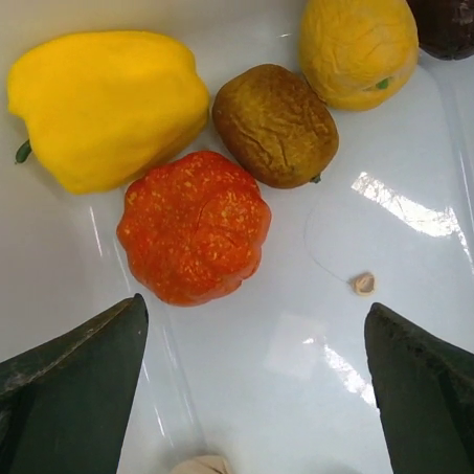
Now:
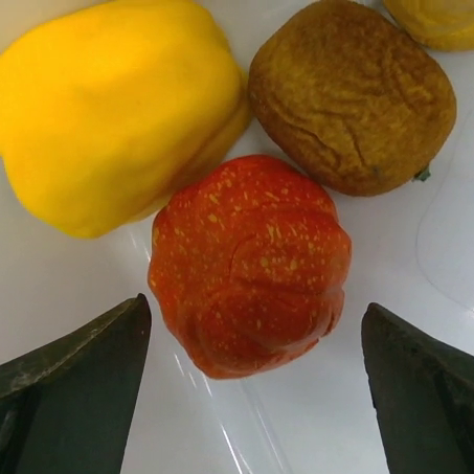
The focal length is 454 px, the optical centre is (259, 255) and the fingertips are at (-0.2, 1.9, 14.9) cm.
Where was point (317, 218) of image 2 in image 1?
[255, 193]
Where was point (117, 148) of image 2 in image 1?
[126, 126]
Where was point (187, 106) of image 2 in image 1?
[179, 108]
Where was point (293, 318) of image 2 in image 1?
[237, 253]
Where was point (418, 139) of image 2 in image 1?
[318, 154]
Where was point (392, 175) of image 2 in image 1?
[301, 174]
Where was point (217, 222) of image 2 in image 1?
[191, 187]
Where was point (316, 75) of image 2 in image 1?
[264, 106]
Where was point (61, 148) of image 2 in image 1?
[82, 119]
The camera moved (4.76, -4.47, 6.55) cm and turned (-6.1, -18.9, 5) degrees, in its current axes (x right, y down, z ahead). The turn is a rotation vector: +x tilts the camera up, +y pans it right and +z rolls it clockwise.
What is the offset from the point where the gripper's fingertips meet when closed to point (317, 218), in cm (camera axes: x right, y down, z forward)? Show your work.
Same point in image 1: (255, 193)
Lens distortion: small
With the camera's turn undone = (255, 193) rotated by (6.1, 18.9, -5) degrees = (403, 132)
Disparity in x = 403 - 317 = 86 px
Pixels from centre = 403 - 259 = 144 px
Depth = (focal length * move right - pixels from centre * move ahead) / disparity = (454 * 4.76 - 144 * 6.55) / 86 = (2161.04 - 943.2) / 86 = 1217.84 / 86 = 14.2 cm
Right of the camera = (x - centre x) * depth / focal length = (317 - 259) * 14.2 / 454 = 1.8 cm
Down from the camera = (y - centre y) * depth / focal length = (218 - 255) * 14.2 / 454 = -1.2 cm
Offset = (right, down, depth) - fingertips = (1.8, -1.2, 14.2) - (-0.2, 1.9, 14.9) = (2.0, -3.1, -0.7) cm
Between the fingers? no
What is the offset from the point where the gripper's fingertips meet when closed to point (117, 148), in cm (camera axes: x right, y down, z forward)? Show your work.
Same point in image 1: (126, 126)
Lens distortion: small
With the camera's turn undone = (126, 126) rotated by (6.1, 18.9, -5) degrees = (265, 84)
Disparity in x = 265 - 117 = 148 px
Pixels from centre = 265 - 259 = 6 px
Depth = (focal length * move right - pixels from centre * move ahead) / disparity = (454 * 4.76 - 6 * 6.55) / 148 = (2161.04 - 39.3) / 148 = 2121.74 / 148 = 14.3 cm
Right of the camera = (x - centre x) * depth / focal length = (117 - 259) * 14.3 / 454 = -4.5 cm
Down from the camera = (y - centre y) * depth / focal length = (148 - 255) * 14.3 / 454 = -3.4 cm
Offset = (right, down, depth) - fingertips = (-4.5, -3.4, 14.3) - (-0.2, 1.9, 14.9) = (-4.3, -5.3, -0.6) cm
Between the fingers? no
